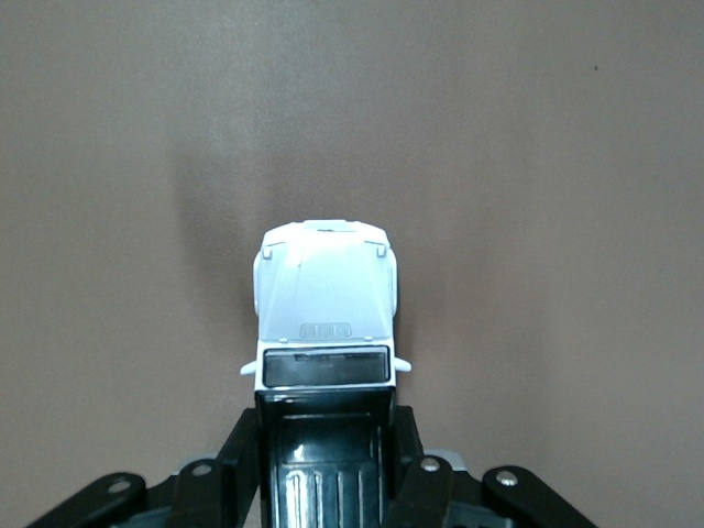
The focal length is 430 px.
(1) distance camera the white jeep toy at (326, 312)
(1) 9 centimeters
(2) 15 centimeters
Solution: 2
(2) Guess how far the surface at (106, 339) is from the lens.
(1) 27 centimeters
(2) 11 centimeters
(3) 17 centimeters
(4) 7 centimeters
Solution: 3
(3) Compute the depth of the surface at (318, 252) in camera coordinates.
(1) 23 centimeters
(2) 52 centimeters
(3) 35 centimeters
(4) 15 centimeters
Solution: 4
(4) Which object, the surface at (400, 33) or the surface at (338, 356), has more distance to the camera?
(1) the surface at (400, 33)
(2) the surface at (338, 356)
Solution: 1
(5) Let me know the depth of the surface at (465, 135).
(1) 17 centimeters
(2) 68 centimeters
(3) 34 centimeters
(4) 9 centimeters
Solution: 1
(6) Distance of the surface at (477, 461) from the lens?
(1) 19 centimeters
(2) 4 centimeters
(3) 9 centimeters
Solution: 1
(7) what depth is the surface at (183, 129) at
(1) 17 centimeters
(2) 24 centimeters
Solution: 1
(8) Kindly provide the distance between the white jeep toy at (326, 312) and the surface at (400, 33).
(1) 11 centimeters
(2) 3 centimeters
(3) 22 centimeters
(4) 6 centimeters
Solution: 1
